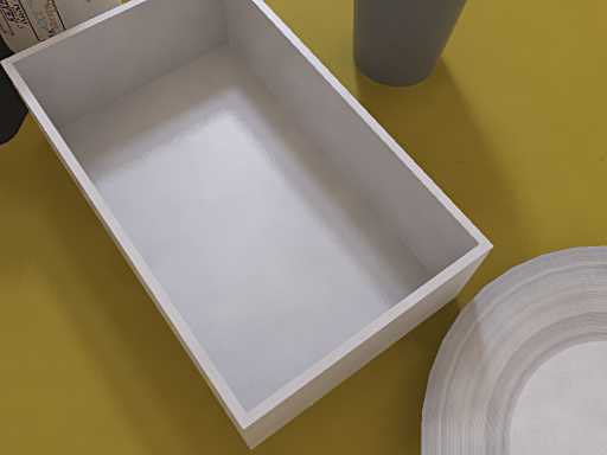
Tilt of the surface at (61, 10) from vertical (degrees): 0
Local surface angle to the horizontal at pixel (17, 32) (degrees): 90
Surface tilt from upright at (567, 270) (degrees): 68
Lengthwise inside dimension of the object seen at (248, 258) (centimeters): 18
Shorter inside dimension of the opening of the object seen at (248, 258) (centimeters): 11
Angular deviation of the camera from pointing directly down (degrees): 26
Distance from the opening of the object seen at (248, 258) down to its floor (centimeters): 5
